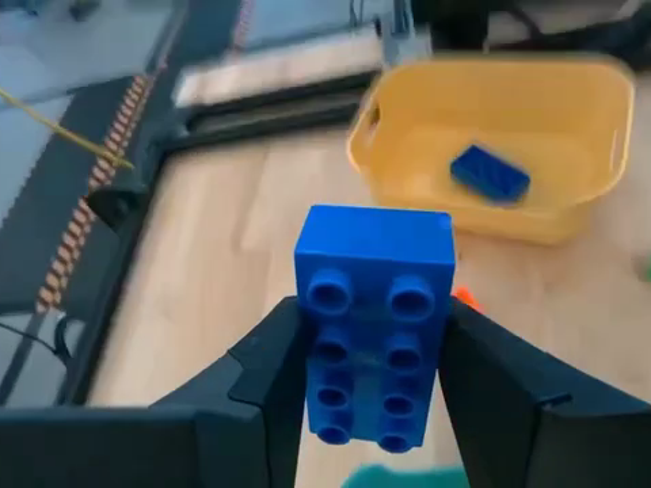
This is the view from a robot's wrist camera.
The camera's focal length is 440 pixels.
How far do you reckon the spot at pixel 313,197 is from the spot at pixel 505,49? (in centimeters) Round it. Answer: roughly 27 centimeters
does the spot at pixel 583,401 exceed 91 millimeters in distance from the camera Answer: no
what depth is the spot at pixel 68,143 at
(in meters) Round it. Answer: The camera is 2.26 meters from the spot at pixel 68,143.
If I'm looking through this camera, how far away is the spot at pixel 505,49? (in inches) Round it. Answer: It's 19 inches away.
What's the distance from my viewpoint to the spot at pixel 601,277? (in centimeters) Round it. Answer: About 33 centimeters from the camera.
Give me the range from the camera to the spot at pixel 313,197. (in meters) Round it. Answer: The depth is 0.45 meters.
